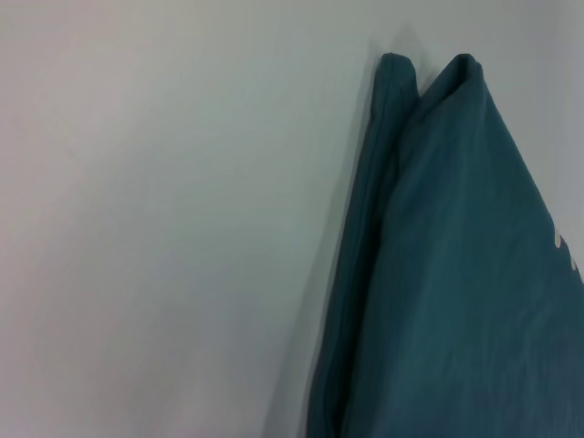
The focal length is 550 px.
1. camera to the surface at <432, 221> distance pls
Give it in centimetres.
It's roughly 29.3 centimetres from the lens.
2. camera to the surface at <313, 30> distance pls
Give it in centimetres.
It's roughly 26.5 centimetres from the lens.
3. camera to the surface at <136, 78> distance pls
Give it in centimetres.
It's roughly 18.2 centimetres from the lens.
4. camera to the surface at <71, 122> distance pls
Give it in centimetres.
It's roughly 16.2 centimetres from the lens.
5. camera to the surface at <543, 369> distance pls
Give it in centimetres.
It's roughly 38.3 centimetres from the lens.
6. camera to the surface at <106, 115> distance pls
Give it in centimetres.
It's roughly 17.1 centimetres from the lens.
